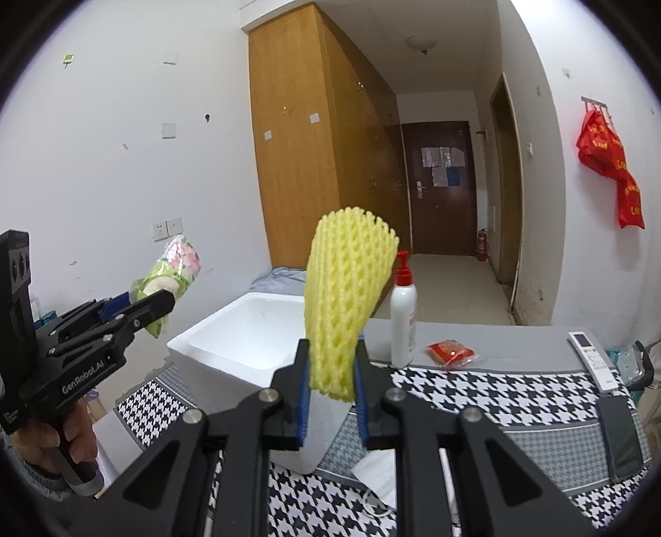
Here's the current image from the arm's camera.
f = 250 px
Based on this photo, what's the distance between the surface at (211, 230) and the surface at (432, 209) (meters)? ~3.17 m
Based on this photo, what's the distance between the surface at (402, 182) and the surface at (282, 165) (meters)? ~2.24 m
Based on this photo, what's the distance between the surface at (121, 208) and the surface at (194, 312) (meters)? ~0.68 m
So how far away from us is the surface at (232, 84) in this picture (meters)? Estimated at 1.23 m.
What is the depth value of the surface at (211, 230) (meters)? About 1.31 m.
I'm trying to figure out how much farther back the surface at (282, 165) is than the surface at (194, 312). Any idea (meters)? About 0.26 m further away.
Of the two, the surface at (121, 208) and the surface at (432, 209), which one is farther back? The surface at (432, 209) is more distant.
